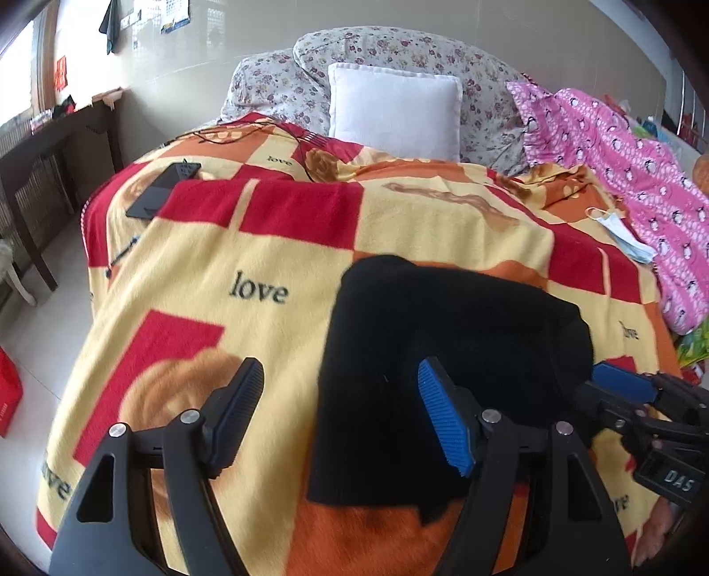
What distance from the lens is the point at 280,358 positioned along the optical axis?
19.0 centimetres

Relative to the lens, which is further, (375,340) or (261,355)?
(261,355)

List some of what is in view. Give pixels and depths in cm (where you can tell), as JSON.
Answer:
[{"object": "pink penguin-print cloth", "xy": [621, 164]}, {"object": "face mask", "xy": [625, 235]}, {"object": "checked blanket", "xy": [266, 248], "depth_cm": 24.7}, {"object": "white pillow", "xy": [395, 111], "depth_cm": 60.4}, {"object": "phone", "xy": [164, 188], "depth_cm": 37.1}, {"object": "black pants", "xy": [448, 355], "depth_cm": 14.7}]

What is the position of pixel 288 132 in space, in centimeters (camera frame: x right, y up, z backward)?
(-13.7, 41.5, -62.9)

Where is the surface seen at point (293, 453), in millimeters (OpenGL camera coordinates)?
(-29, -100, -143)

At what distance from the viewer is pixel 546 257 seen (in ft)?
0.799

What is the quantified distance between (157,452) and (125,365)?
165 mm

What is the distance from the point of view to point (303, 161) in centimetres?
57.8

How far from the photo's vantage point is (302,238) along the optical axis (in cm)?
25.2

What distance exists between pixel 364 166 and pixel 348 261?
0.438m

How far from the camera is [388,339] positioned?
0.504 ft

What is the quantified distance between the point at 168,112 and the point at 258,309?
1501 millimetres

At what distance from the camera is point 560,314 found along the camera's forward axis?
160mm

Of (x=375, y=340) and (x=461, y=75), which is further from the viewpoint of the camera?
(x=461, y=75)

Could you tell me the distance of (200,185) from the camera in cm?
27.4

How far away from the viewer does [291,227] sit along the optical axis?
0.254 m

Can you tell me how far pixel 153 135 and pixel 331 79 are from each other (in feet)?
3.782

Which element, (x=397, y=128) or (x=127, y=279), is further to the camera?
(x=397, y=128)
